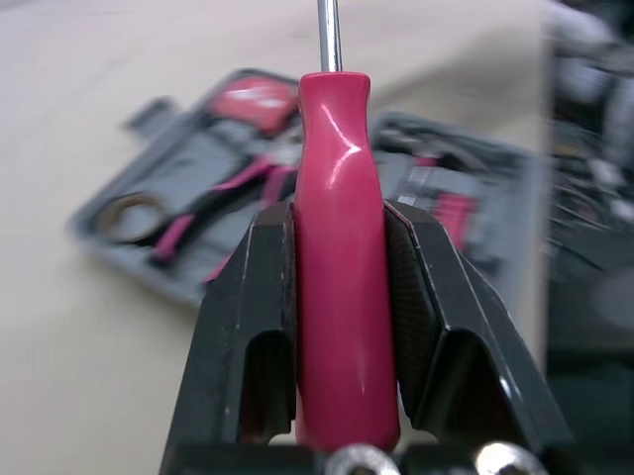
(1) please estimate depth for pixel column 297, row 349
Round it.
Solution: 3 inches from the camera.
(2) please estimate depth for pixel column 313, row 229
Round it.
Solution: 3 inches from the camera.
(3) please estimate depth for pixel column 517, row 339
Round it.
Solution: 2 inches from the camera.
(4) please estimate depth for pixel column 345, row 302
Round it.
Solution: 3 inches from the camera.
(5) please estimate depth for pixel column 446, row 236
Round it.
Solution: 3 inches from the camera.
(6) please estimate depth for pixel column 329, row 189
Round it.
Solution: 3 inches from the camera.
